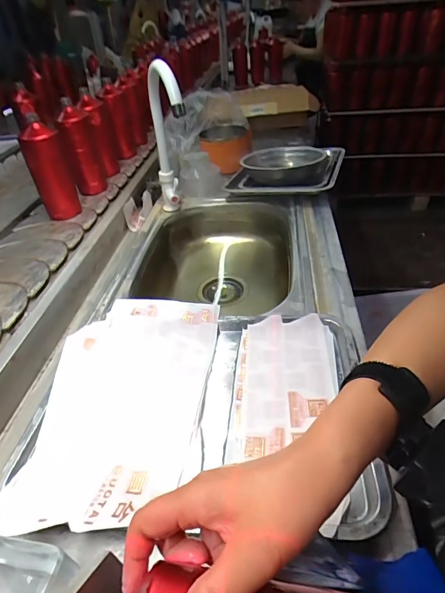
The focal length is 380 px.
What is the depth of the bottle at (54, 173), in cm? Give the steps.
Opposite edges: (32, 113), (67, 219)
Physical size: about 24.8 cm
Size in pixels = sqrt((67 - 32)^2 + (219 - 113)^2) = 112 px
Depth = focal length * physical size / size in pixels = 380 * 24.8 / 112 = 84.1 cm
